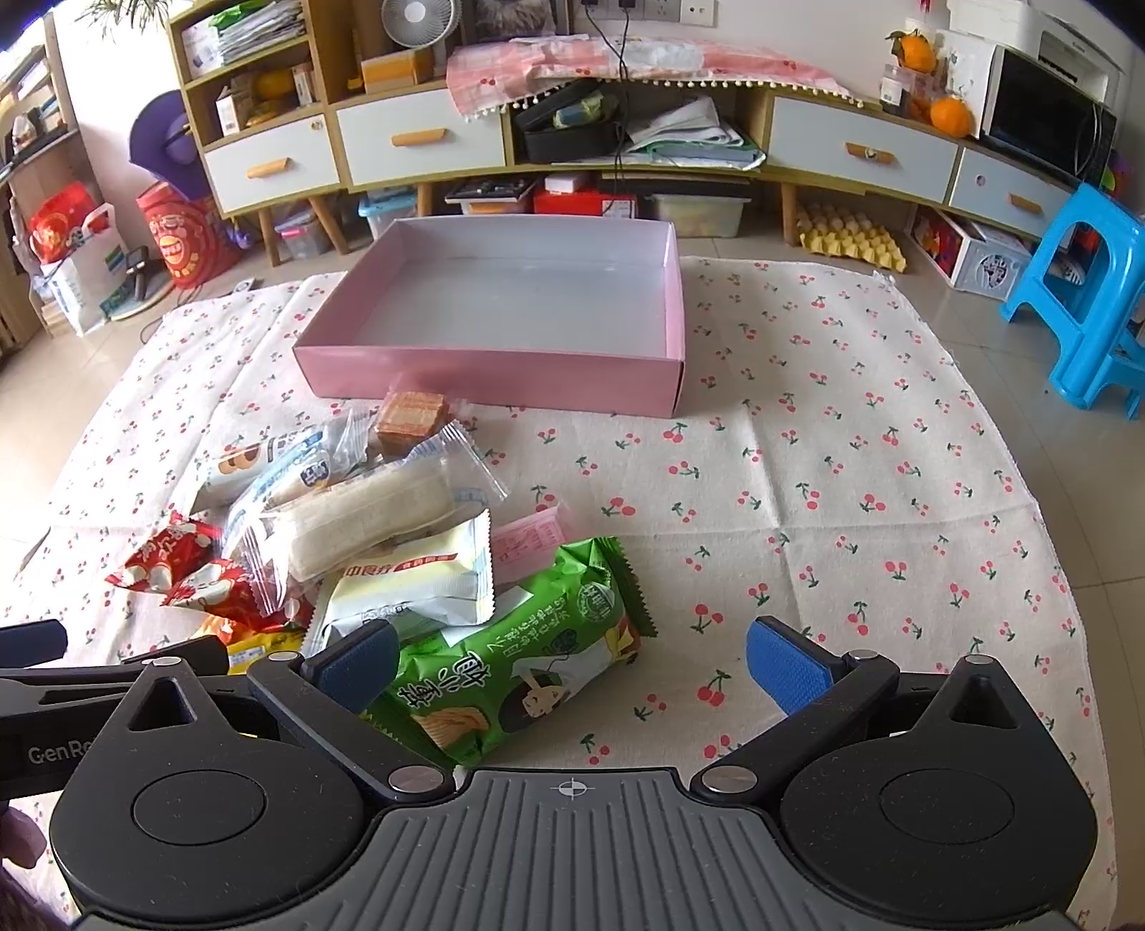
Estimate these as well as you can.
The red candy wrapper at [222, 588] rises 0.056 m from the table.
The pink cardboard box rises 0.045 m from the table.
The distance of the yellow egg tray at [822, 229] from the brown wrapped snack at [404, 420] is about 1.220 m.
